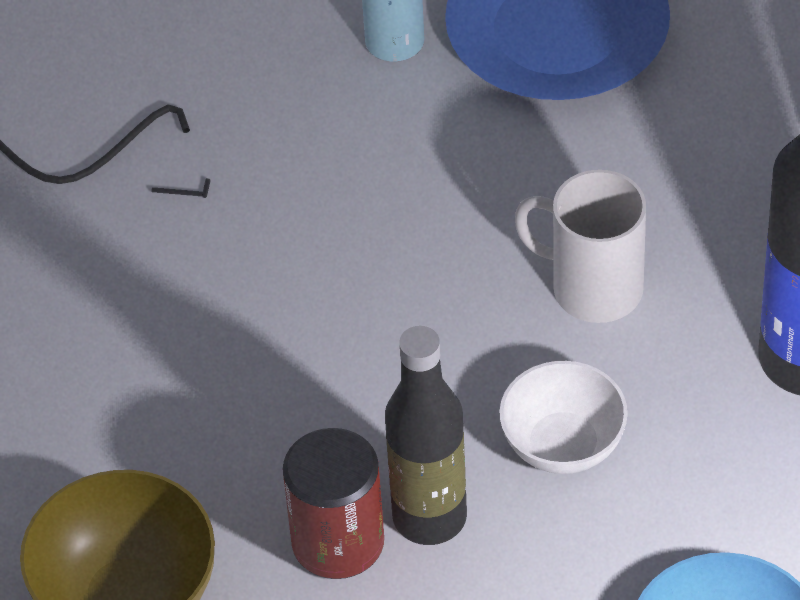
Does a 4 cm opening suffice to grasp the bowl at pixel (563, 416) across its width?
no
Please work out how wide the bottle at pixel (425, 445) is.
That'd be about 6 cm.
Tell me the distance from the viewpoint to the bottle at pixel (425, 445).
Somewhere near 246 cm.
Give me the range from the camera to the bowl at pixel (563, 416).
Maybe 264 cm.
From where this photo was taken, how far away is the mug at pixel (593, 244)?
I'd estimate 261 cm.
